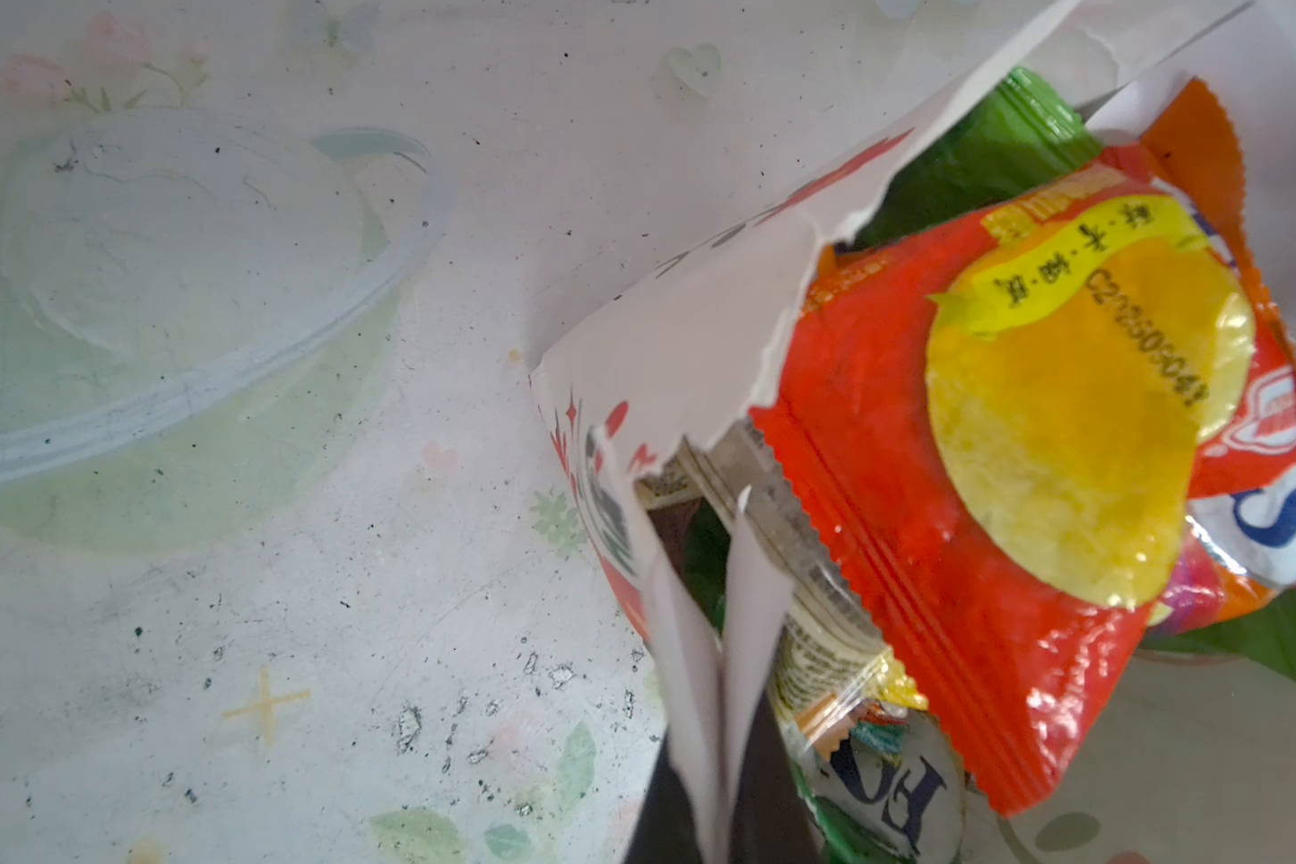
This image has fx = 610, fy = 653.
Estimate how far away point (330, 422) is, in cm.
29.0
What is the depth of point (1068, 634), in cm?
9.2
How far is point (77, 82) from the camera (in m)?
0.28
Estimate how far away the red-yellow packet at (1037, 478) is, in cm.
10.5
